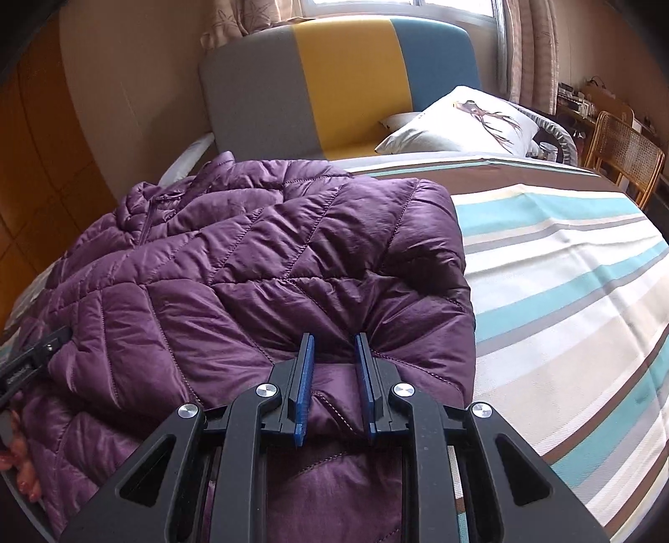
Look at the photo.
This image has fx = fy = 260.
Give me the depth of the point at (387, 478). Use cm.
7.6 cm.
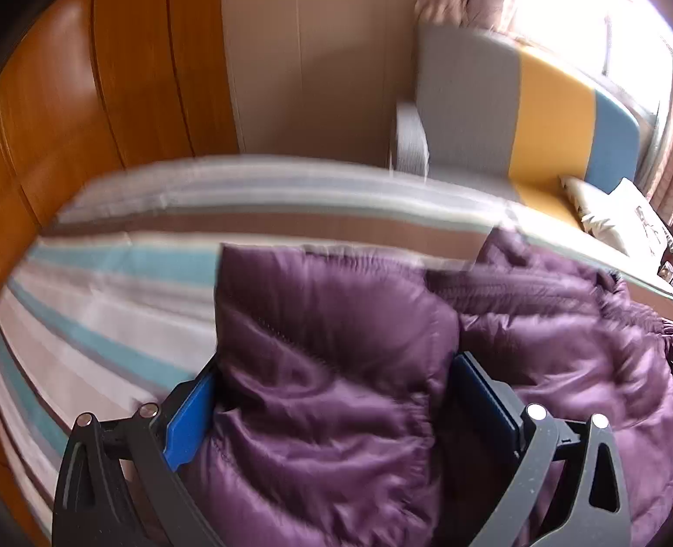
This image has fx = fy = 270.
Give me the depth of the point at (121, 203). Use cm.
31.0 cm.
